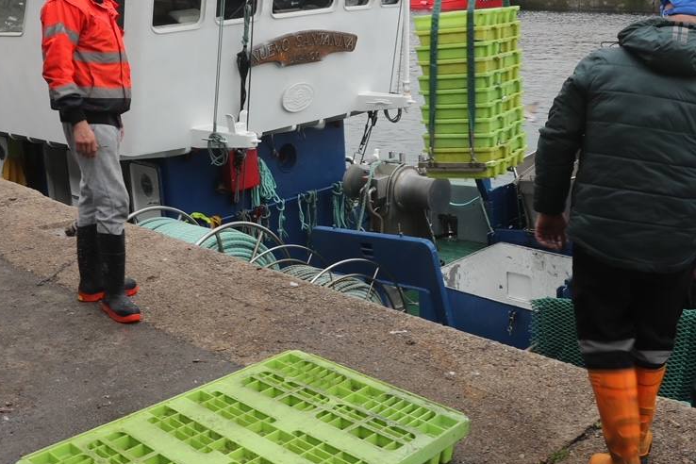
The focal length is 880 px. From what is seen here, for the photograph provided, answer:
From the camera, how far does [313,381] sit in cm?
326

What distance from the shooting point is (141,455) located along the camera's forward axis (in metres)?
2.73

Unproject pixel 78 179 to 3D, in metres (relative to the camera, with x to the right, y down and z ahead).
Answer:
(-2.45, -0.47, 7.84)

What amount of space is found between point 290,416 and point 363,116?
1623 centimetres

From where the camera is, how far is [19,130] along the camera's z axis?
7936 millimetres

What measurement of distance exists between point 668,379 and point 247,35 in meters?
4.11

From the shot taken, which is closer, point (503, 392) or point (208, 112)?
point (503, 392)

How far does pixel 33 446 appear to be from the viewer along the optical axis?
3.04 metres

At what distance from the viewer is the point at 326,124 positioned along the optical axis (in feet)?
27.9

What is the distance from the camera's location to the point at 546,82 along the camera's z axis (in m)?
23.0

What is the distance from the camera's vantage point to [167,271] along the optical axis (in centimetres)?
472

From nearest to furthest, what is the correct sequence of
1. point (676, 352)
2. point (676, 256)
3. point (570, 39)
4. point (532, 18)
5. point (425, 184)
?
point (676, 256)
point (676, 352)
point (425, 184)
point (570, 39)
point (532, 18)

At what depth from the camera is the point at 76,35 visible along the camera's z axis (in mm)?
3816

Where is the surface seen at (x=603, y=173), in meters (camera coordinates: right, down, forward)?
(0.74, -0.17, 2.61)

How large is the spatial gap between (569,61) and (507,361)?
2475cm

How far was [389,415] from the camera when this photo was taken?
9.84 feet

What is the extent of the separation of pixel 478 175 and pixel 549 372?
3706 mm

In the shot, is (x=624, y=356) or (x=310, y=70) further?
(x=310, y=70)

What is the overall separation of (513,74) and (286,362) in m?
4.48

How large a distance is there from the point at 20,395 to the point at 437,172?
4484 millimetres

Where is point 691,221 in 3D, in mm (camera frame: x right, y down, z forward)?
(976, -35, 2592)

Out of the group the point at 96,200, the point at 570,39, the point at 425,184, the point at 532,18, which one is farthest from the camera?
the point at 532,18

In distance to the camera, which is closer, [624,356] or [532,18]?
[624,356]
